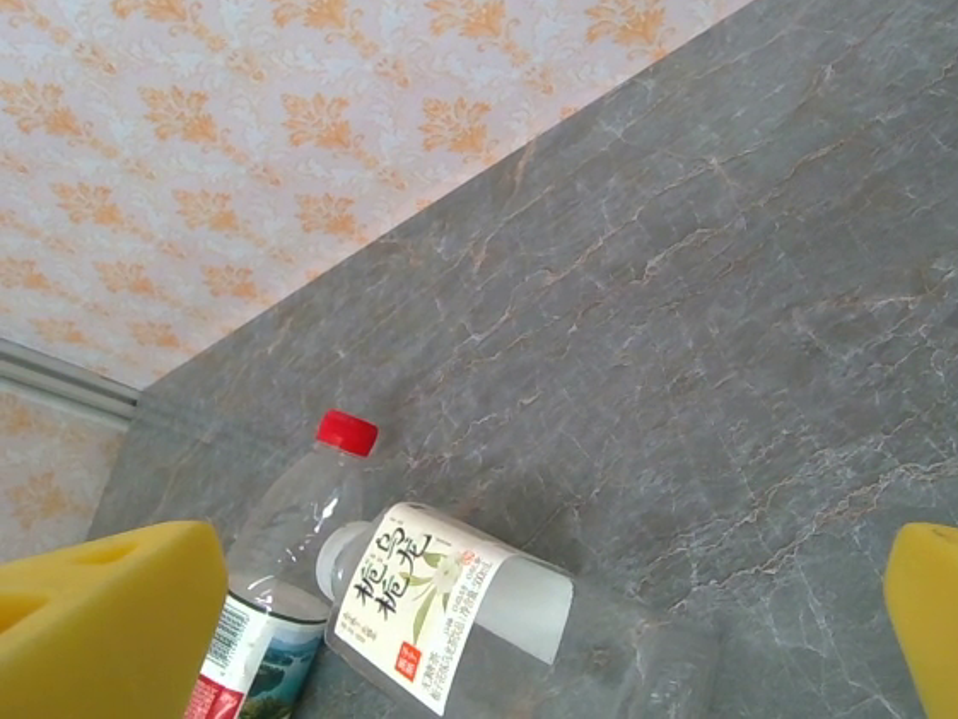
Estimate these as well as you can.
**Question:** If the white-labelled bottle @ 627,660 slid into the Chinese-lettered bottle @ 267,637, which way would the Chinese-lettered bottle @ 267,637 get knocked from the camera's view, left or right?
**Answer:** left

**Question:** If the image were mistakenly rotated a full 360 degrees, which side of centre would the Chinese-lettered bottle @ 267,637 land on, right or left?
**Answer:** left

**Question:** If an object sitting exactly at the photo's centre swapped places with the white-labelled bottle @ 627,660, which way would the white-labelled bottle @ 627,660 move, right or left?
**Answer:** left

